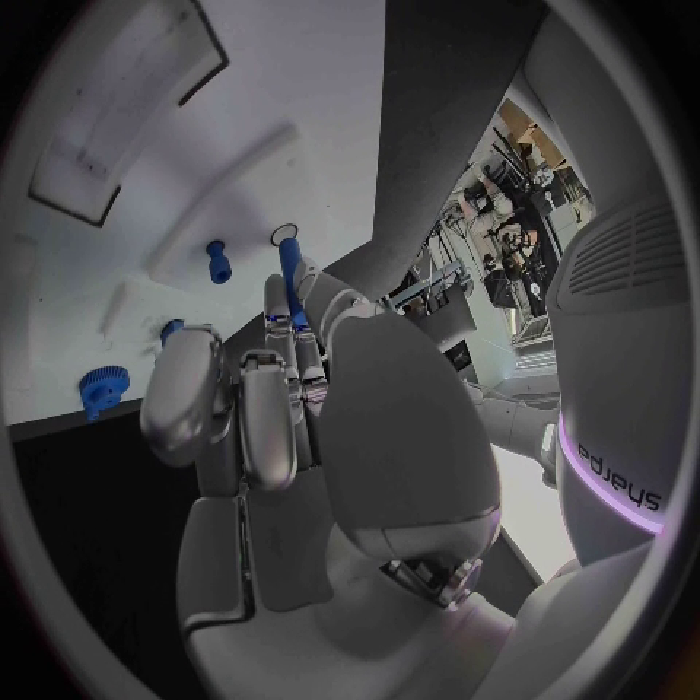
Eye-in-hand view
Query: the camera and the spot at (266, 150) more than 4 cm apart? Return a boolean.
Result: true
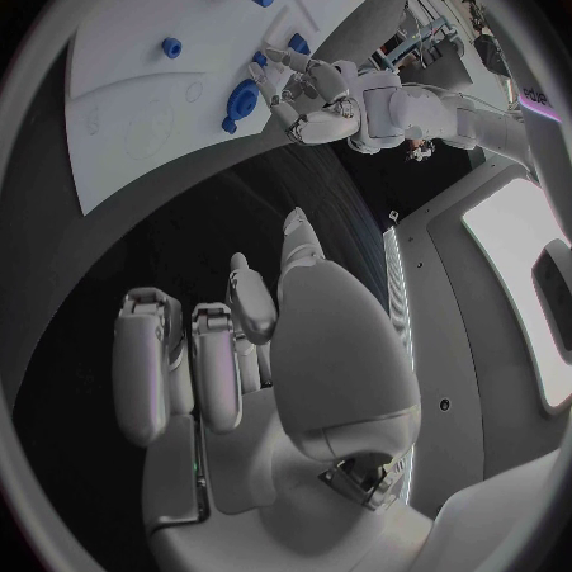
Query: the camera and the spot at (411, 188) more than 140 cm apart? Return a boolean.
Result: true
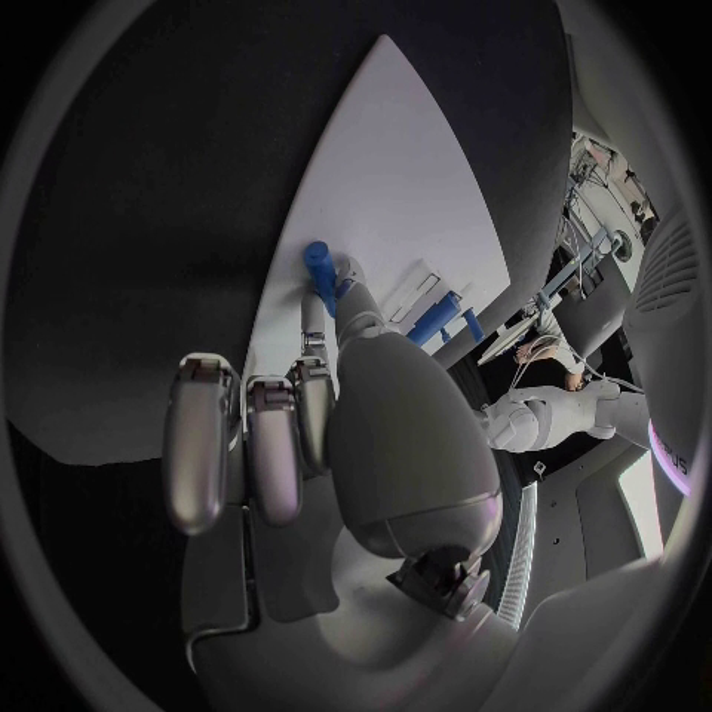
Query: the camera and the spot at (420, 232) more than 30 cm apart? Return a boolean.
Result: false
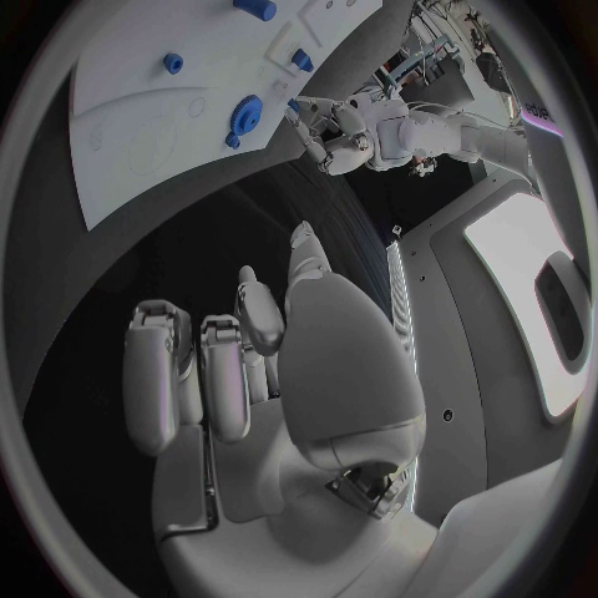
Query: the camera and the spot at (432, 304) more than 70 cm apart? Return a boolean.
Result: true
